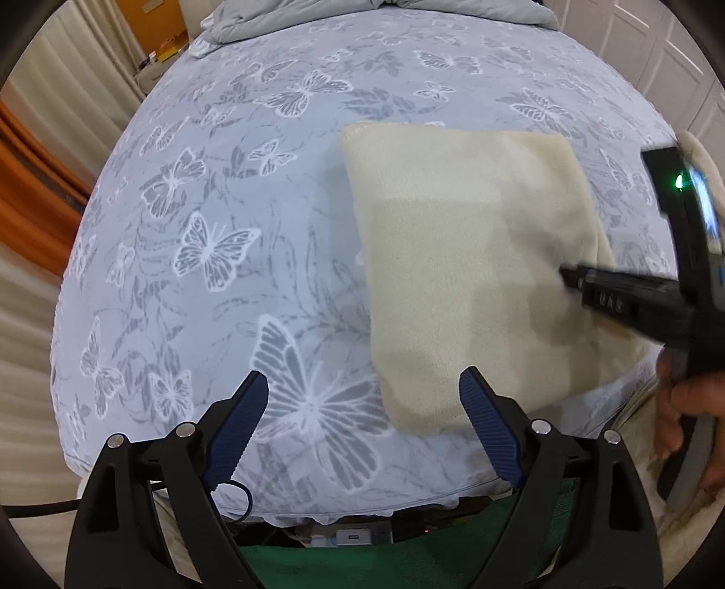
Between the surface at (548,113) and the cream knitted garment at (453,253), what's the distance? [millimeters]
372 millimeters
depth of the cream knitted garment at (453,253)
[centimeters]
19 centimeters
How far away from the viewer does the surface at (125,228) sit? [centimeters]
31 centimeters
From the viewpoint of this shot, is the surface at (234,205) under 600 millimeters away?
yes
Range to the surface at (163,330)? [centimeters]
25 centimeters
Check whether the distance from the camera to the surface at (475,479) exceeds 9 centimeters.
yes
